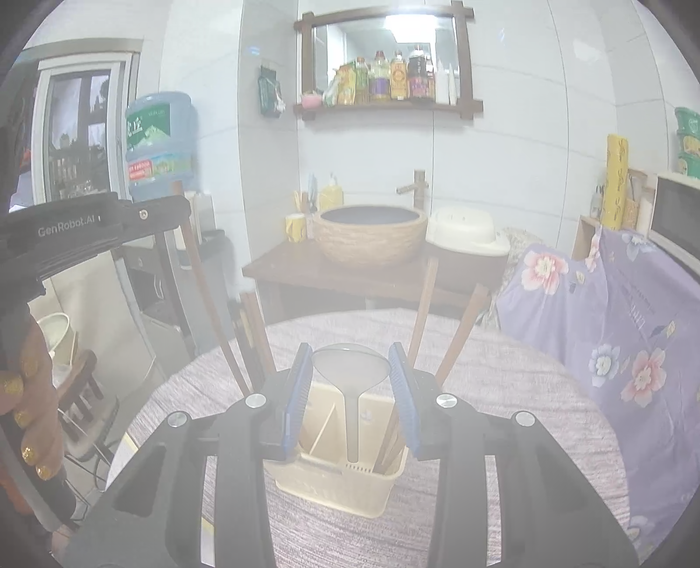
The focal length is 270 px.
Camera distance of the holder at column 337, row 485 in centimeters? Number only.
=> 17.3
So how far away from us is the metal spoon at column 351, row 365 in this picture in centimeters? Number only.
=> 12.2
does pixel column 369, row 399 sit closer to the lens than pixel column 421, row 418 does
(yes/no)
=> No.
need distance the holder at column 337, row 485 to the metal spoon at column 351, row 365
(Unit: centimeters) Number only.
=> 13.8
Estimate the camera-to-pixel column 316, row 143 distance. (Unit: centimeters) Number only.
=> 105.4
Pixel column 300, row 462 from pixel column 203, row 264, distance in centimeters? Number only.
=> 88.5
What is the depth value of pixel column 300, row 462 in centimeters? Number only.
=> 16.4
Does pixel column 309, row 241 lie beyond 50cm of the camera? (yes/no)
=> Yes.
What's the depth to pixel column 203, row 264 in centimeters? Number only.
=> 87.1
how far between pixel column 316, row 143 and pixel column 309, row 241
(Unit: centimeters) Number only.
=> 44.4
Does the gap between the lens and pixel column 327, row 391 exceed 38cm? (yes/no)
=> No.
